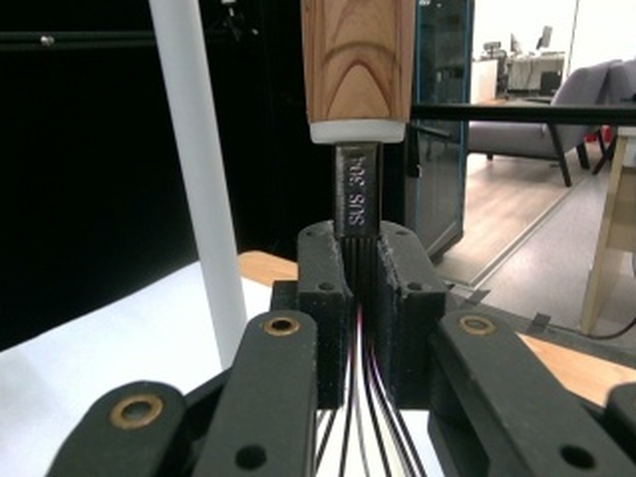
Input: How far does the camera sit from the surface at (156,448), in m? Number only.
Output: 0.05
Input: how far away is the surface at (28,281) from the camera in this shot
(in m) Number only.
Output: 1.08
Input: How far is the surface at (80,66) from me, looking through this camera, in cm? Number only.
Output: 105
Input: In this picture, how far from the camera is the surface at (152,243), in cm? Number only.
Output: 131
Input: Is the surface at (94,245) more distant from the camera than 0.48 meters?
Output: yep
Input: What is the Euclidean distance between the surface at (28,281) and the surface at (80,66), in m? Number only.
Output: 0.55
